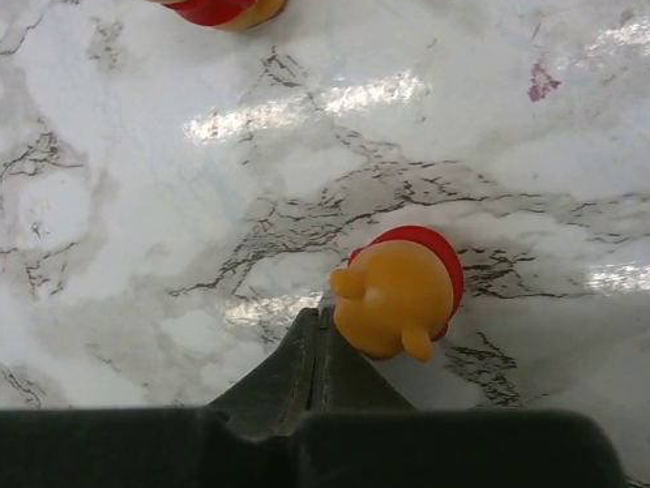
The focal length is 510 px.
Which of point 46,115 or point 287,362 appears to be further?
point 46,115

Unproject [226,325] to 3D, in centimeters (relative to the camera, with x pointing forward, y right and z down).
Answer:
(16.5, -3.1, 2.6)

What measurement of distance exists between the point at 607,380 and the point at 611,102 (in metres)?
0.07

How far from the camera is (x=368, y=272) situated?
0.391 feet

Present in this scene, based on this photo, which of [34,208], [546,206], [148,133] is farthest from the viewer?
[34,208]

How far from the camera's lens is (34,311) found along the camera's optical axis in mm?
193

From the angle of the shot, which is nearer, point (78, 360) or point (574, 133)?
point (574, 133)

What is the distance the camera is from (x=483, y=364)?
5.45 inches

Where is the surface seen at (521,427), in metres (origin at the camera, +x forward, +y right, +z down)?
(0.032, 0.013, 0.012)

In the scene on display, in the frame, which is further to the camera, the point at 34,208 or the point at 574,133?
the point at 34,208

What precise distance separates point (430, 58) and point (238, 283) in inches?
3.39

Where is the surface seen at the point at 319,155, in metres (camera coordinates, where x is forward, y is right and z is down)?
(0.145, -0.002, -0.025)

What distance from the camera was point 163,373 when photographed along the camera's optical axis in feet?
0.58

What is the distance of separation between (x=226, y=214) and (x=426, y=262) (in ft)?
0.23

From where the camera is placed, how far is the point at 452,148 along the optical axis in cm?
13.2

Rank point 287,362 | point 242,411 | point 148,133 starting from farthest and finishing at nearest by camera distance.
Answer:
point 148,133
point 287,362
point 242,411

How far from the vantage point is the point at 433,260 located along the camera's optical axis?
119mm

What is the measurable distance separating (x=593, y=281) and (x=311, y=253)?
0.08 m

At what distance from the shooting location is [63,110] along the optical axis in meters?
0.17

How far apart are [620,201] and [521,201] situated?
0.075 ft

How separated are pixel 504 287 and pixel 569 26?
2.57 inches

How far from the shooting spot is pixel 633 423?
0.417ft

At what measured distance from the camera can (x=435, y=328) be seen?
11.6 cm
